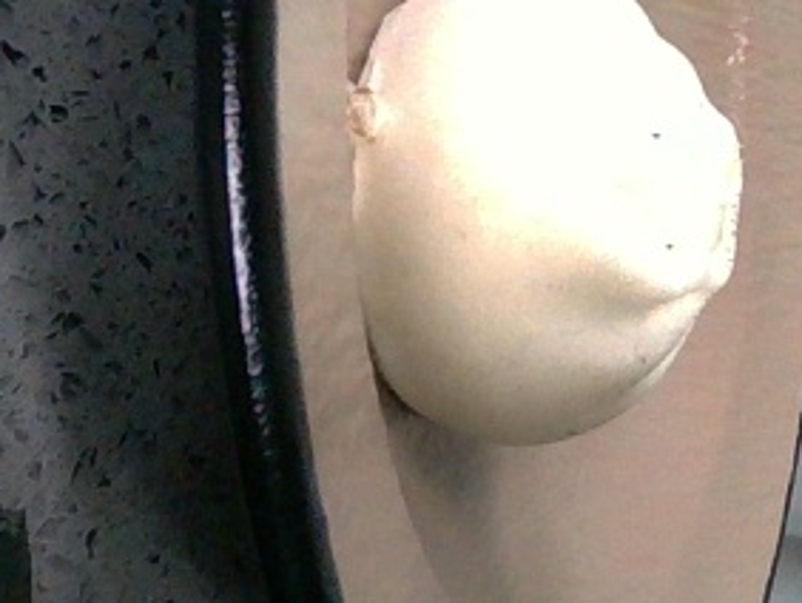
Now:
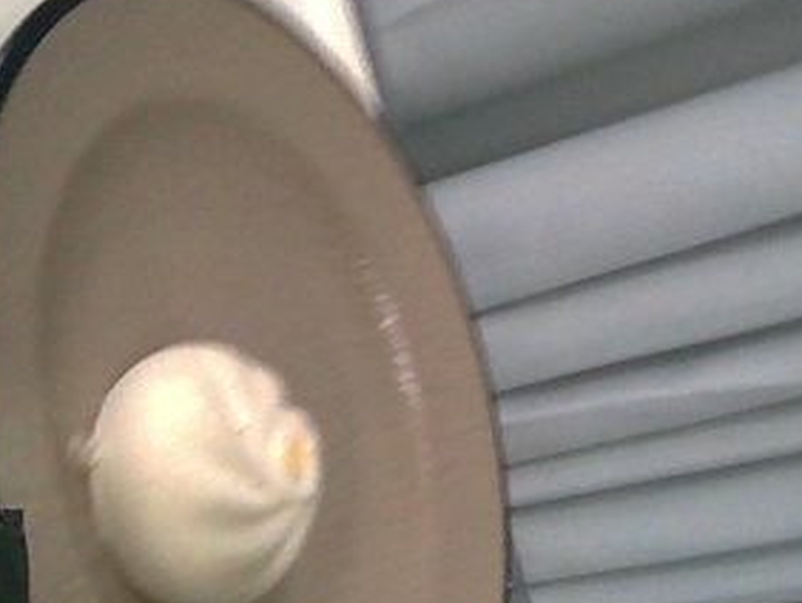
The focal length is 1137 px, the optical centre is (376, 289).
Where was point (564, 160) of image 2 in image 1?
out of view
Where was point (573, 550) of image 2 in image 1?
out of view
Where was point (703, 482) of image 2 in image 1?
out of view
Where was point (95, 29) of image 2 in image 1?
out of view
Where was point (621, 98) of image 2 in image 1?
out of view
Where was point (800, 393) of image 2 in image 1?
out of view
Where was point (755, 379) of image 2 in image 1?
out of view
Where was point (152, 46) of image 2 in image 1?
out of view
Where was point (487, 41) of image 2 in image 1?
out of view
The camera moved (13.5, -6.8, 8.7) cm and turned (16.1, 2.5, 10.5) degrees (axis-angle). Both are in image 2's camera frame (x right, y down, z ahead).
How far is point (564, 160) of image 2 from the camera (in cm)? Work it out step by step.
Match in image 1: out of view, so can't triangulate
Estimated depth ≈ 47.3 cm
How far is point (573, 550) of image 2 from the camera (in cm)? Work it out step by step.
Match in image 1: out of view, so can't triangulate
Estimated depth ≈ 48.9 cm
